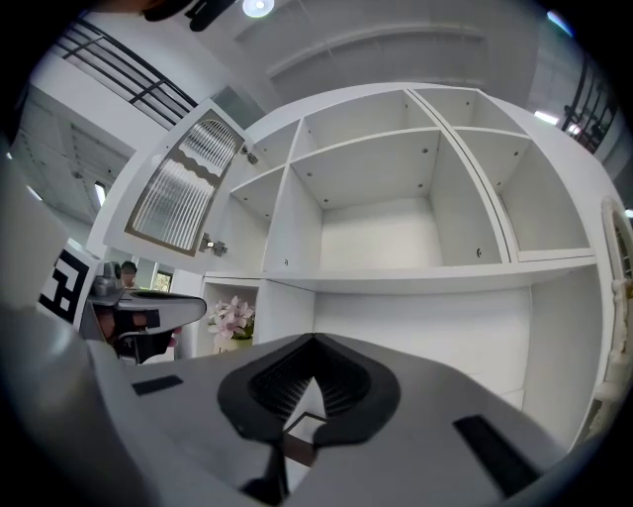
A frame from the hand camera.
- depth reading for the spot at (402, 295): 0.362 meters
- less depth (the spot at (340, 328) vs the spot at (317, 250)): the spot at (340, 328)
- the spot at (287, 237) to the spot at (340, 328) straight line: 0.296 meters
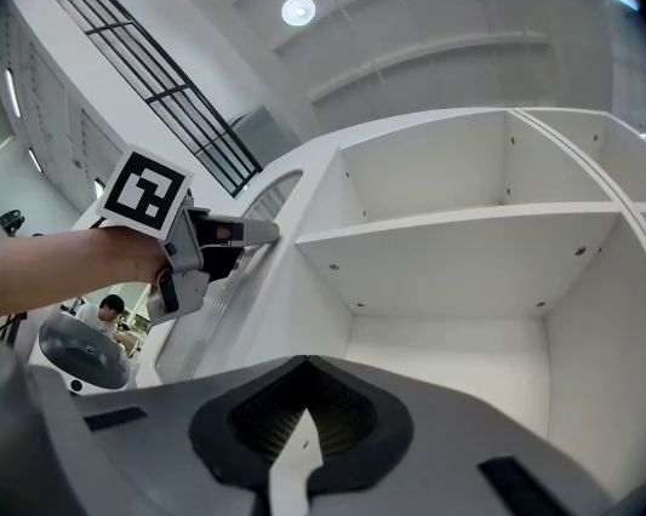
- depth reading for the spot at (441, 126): 0.299 meters
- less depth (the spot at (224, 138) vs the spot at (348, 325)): the spot at (348, 325)
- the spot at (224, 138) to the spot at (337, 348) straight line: 2.718 meters
